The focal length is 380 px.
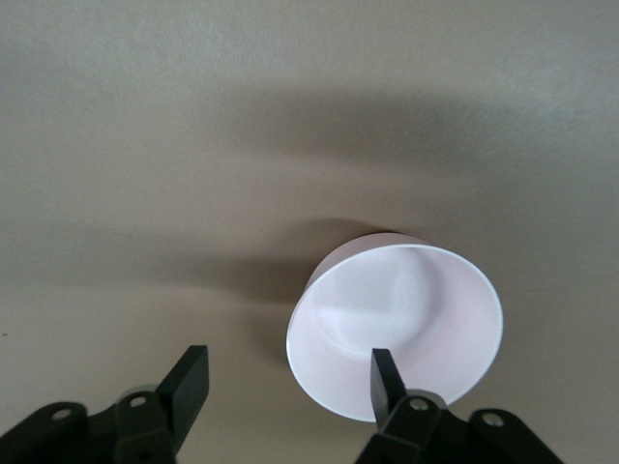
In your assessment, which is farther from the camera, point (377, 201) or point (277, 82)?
point (377, 201)

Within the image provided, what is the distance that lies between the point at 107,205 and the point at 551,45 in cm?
26.8

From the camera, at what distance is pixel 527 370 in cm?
28.6

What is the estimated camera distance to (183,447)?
29.9cm

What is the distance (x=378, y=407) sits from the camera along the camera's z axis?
13.3 cm

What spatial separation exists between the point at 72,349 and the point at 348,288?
198mm

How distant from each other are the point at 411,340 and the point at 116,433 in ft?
0.670

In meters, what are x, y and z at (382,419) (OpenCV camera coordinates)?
(0.024, 0.062, 0.127)

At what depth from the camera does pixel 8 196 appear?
0.219m

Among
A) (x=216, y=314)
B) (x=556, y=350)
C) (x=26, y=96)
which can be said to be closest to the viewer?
(x=26, y=96)

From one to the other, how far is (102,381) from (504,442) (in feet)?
0.899

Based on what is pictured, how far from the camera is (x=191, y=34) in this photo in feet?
0.631

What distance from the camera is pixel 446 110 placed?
0.696ft

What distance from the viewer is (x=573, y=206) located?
237mm

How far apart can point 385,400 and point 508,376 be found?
0.217 metres

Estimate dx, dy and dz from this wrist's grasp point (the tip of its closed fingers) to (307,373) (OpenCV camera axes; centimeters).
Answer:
(0.7, 2.1, 6.1)

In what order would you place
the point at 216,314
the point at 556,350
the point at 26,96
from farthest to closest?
the point at 556,350, the point at 216,314, the point at 26,96

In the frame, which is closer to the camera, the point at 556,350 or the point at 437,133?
the point at 437,133

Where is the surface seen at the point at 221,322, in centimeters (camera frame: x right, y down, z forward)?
(-6.2, 5.9, 25.7)

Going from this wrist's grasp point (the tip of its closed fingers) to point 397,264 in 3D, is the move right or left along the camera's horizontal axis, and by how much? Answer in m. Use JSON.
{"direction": "right", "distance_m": 0.065}

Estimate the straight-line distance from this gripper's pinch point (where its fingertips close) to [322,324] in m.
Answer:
0.091

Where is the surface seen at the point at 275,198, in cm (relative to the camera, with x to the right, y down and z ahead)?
(-2.3, -2.3, 22.7)

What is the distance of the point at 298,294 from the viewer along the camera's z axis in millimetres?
252

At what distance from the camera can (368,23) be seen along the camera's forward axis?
0.638 feet

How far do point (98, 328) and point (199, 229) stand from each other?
0.105m

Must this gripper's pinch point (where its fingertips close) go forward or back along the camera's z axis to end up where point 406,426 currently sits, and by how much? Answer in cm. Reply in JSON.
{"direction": "back", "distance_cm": 6.1}

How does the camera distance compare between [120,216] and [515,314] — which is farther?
[515,314]
